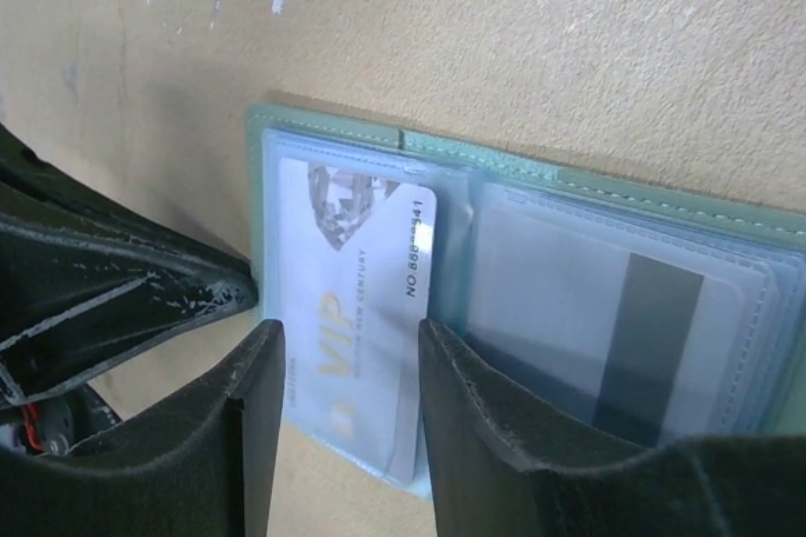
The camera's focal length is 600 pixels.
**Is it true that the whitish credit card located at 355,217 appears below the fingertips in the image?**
No.

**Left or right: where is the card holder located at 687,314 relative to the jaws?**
Right, judging by the image.

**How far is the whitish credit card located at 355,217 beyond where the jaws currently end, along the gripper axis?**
2.6 centimeters forward.

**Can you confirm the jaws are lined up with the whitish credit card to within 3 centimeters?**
Yes.

